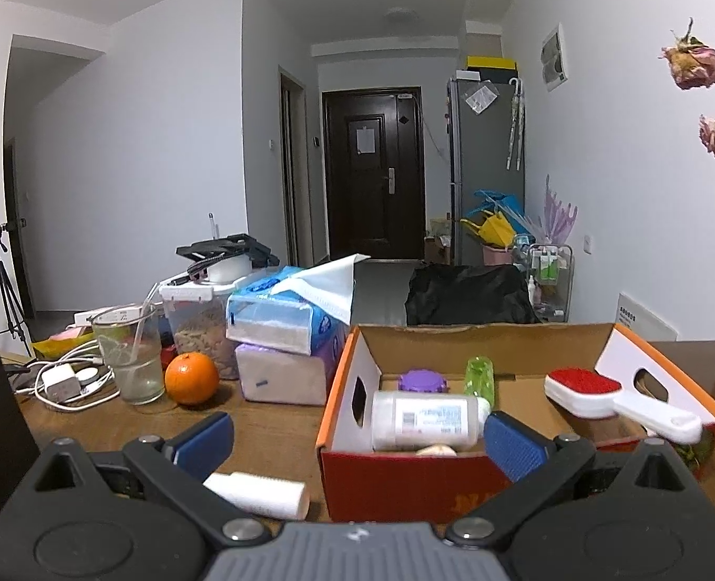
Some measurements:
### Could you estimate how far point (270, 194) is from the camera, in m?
The depth is 3.09 m.

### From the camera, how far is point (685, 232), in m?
Close to 0.87 m.

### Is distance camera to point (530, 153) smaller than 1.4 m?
no

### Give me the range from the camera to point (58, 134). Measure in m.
2.61 m.

